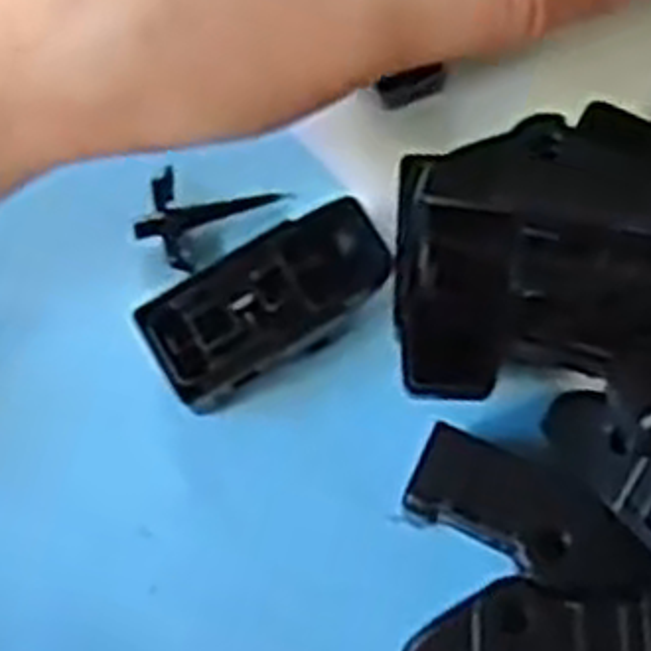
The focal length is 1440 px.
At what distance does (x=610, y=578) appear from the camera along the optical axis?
0.851ft

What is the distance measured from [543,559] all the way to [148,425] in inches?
3.25

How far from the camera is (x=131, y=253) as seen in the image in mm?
298

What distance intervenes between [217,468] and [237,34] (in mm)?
105

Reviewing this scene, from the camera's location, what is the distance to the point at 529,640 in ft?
0.848

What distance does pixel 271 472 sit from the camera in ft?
0.944

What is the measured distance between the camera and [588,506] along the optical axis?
0.263 metres

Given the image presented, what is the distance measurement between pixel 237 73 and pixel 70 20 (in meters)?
0.026

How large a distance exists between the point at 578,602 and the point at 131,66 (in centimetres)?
12.3

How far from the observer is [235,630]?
28.3cm

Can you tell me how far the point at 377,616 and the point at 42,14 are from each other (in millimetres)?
132

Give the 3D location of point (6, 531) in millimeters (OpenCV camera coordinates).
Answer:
(-62, 40, 288)

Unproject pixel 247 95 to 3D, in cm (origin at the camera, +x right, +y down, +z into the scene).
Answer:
(-1.2, -3.5, 21.7)

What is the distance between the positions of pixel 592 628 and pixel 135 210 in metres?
0.123

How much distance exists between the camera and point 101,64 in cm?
21.4

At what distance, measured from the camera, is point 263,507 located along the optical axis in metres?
0.287

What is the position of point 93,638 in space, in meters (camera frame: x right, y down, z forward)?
(-0.044, 0.059, 0.282)

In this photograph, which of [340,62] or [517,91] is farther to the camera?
[517,91]

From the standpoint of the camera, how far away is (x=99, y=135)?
22.1cm

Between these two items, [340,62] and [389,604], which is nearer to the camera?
[340,62]
